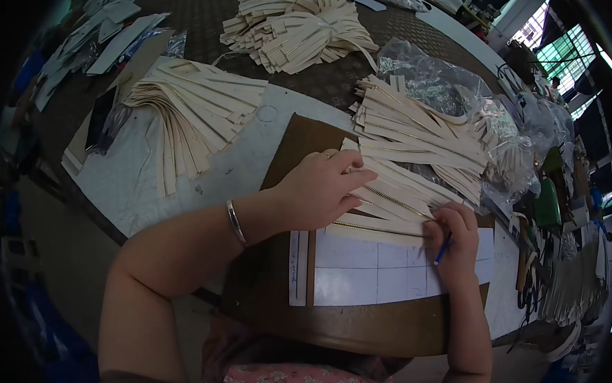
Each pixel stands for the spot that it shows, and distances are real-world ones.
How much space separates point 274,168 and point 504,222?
19.97 inches

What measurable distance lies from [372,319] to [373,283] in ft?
0.175

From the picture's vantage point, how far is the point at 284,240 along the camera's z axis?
0.850ft

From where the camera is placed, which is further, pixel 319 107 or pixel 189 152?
pixel 319 107

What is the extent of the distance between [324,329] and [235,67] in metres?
0.467

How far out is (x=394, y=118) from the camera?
1.085 ft

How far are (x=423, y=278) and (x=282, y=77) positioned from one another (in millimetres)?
423

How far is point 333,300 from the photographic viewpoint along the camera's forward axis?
24.3 cm

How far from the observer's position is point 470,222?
0.227m

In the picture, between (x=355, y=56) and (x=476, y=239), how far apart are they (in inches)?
17.76

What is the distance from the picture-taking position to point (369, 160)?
0.309 metres

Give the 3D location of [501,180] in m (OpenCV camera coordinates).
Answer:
(0.489, -0.032, 0.365)

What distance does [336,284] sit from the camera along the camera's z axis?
0.250 metres

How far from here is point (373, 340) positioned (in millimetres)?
233

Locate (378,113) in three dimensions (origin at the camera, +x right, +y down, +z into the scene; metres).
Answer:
(0.123, -0.136, 0.334)

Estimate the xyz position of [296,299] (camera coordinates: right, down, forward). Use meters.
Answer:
(-0.013, 0.130, 0.234)

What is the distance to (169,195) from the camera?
259mm

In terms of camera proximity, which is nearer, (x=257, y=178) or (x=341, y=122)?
(x=257, y=178)

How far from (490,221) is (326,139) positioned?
388 mm

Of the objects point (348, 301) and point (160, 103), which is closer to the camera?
point (348, 301)

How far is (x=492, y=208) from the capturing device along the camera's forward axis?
0.328m
